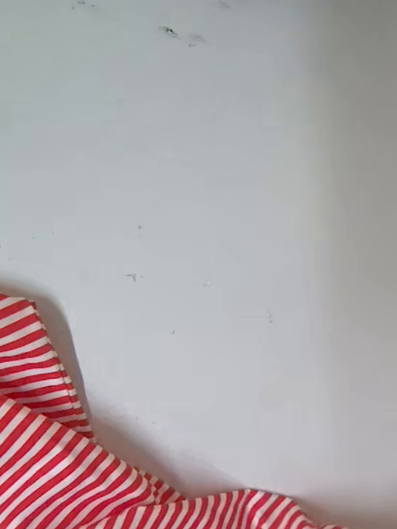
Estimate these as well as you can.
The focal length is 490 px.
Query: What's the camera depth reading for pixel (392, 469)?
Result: 33.7 cm.
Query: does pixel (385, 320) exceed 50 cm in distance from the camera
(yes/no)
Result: No.
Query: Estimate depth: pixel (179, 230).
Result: 30.6 cm.
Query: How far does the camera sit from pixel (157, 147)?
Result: 30.2 cm.
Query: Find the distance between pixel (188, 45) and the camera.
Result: 30.1 cm.
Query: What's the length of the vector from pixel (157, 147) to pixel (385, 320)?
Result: 17.3 cm.
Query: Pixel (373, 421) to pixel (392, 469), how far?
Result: 4.4 cm.
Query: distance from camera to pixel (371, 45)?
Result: 31.3 cm.
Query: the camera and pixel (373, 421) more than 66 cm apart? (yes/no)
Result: No.
